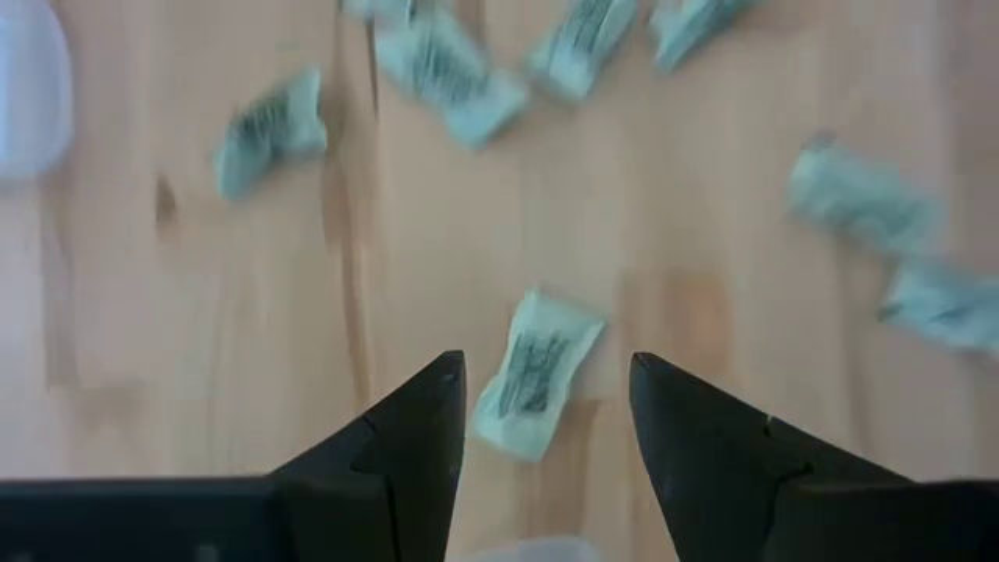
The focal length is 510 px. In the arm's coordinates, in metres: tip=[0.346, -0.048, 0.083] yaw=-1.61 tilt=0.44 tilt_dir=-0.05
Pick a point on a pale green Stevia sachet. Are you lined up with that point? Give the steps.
Pale green Stevia sachet: pixel (556, 330)
Going straight down, the gripper lands at: (530, 355)
Offset right in the picture ~ 0.010 m
Offset up in the picture ~ 0.009 m
Picture right, in the arm's axes = (cos(yaw), sin(yaw)) = (cos(-1.61), sin(-1.61)) = (-0.039, -0.999)
Picture up, in the arm's axes = (-sin(yaw), cos(yaw)) = (0.999, -0.039)
Move = offset right * picture right + offset up * picture up = 0.010 * (-0.039, -0.999) + 0.009 * (0.999, -0.039) = (0.009, -0.010) m
Target = tip + move = (0.346, -0.048) + (0.009, -0.010) = (0.355, -0.058) m
Length of the move = sqrt(0.009**2 + (-0.010)**2) = 0.013 m
Lined up (within 0.02 m)? 0.013 < 0.02, so yes
